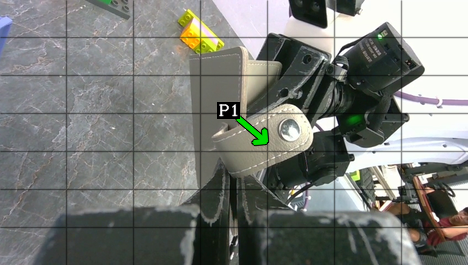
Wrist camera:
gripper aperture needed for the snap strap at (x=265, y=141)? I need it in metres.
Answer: 0.022 m
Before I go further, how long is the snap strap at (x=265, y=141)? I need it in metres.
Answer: 0.041 m
